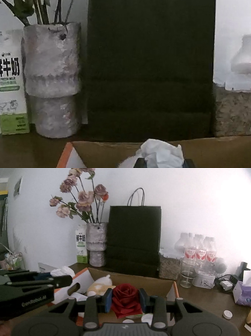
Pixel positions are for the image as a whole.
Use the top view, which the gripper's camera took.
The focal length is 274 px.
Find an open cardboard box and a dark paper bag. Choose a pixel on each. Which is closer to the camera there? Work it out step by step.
Open cardboard box: pixel (223, 153), depth ≈ 42.5 cm
Dark paper bag: pixel (150, 61), depth ≈ 53.4 cm
Depths: 42.5 < 53.4
Closer: open cardboard box
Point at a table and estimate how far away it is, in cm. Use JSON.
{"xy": [22, 153], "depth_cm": 48.5}
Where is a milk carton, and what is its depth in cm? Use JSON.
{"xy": [8, 83], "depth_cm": 53.4}
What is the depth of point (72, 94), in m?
0.550
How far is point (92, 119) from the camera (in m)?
0.555
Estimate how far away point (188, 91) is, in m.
0.552
